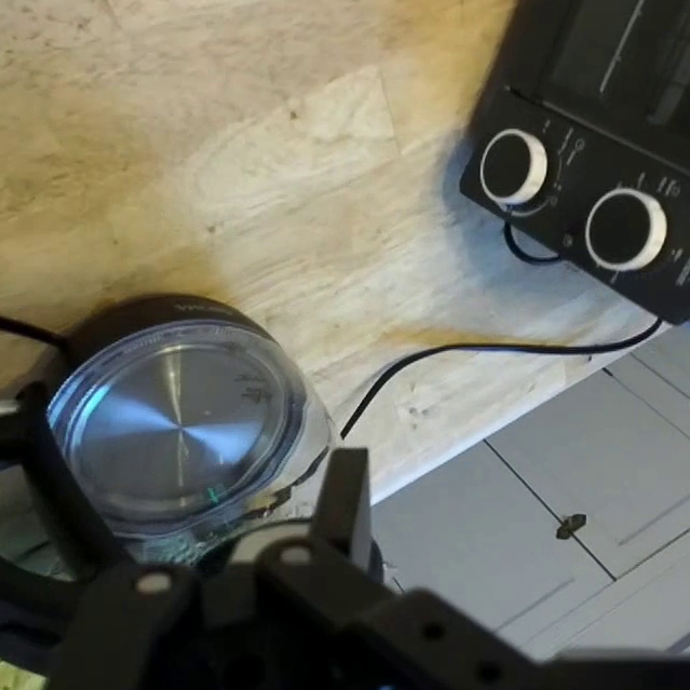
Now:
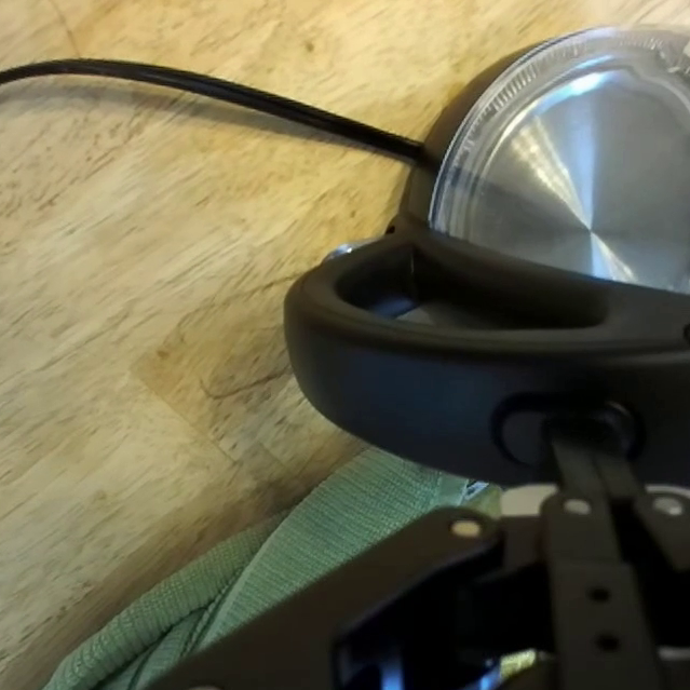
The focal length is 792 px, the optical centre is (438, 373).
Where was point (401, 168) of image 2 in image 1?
[46, 348]
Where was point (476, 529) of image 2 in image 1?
on the gripper
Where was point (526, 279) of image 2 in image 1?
[69, 524]
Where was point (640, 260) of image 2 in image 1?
[203, 460]
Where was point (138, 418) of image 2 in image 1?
out of view
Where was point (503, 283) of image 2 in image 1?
[57, 519]
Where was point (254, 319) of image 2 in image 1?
out of view
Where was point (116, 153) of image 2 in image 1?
out of view
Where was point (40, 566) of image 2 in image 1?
out of view
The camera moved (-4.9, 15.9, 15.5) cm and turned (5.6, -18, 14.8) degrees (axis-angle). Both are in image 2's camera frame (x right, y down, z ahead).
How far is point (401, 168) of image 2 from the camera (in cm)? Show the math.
Same point in image 1: (46, 348)
Lens distortion: small
With the camera's turn undone = (46, 348) rotated by (-5.6, 18, -14.8) degrees = (334, 486)
Shift in y = 486 - 168 = 318 px
Pixels from centre = 486 - 373 = 113 px
Depth = (focal length * move down - pixels from centre * move ahead) / shift = (792 * 15.9 - 113 * 15.5) / 318 = (12592.8 - 1751.5) / 318 = 10841.3 / 318 = 34.1 cm
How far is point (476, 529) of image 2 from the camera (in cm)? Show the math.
Same point in image 1: it moves with the camera, so can't triangulate
Depth by eye ≈ 12.0 cm
